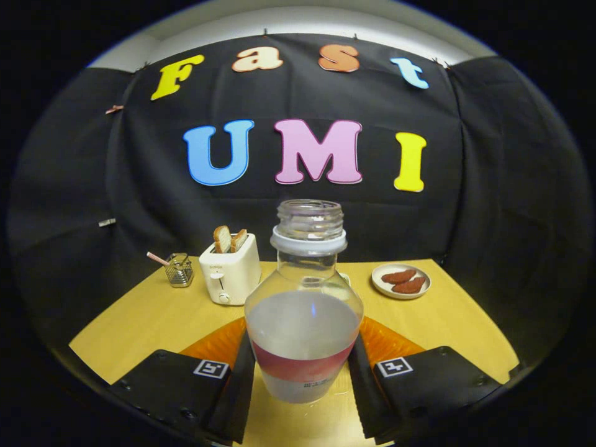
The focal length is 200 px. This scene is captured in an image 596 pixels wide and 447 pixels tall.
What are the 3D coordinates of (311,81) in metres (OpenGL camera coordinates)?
(0.052, 0.722, -0.685)

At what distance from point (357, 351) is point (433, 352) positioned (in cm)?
4.1

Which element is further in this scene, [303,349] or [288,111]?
[288,111]

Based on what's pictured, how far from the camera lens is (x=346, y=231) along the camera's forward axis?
854 millimetres

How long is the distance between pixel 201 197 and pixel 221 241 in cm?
37.3

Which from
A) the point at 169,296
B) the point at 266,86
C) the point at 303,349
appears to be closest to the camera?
the point at 303,349

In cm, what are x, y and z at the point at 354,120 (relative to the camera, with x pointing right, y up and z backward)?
(23.2, 50.5, -73.4)

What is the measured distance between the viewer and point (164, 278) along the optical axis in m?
0.632

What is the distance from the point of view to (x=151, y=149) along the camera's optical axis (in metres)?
0.738

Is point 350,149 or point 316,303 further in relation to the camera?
point 350,149

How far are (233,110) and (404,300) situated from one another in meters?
1.029

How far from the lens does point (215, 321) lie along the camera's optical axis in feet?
1.444

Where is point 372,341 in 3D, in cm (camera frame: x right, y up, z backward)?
(4.2, -7.6, -9.0)

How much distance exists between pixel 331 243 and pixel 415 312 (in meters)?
0.516

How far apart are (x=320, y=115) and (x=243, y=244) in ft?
2.146

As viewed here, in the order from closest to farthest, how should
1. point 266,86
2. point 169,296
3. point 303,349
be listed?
point 303,349, point 169,296, point 266,86

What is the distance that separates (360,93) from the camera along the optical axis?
698mm

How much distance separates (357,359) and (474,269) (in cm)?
115.2

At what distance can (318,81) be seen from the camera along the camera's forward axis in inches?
26.96

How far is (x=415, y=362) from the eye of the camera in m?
0.057

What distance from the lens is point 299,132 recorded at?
0.749m

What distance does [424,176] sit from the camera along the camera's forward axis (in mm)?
794

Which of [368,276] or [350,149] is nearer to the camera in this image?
[368,276]
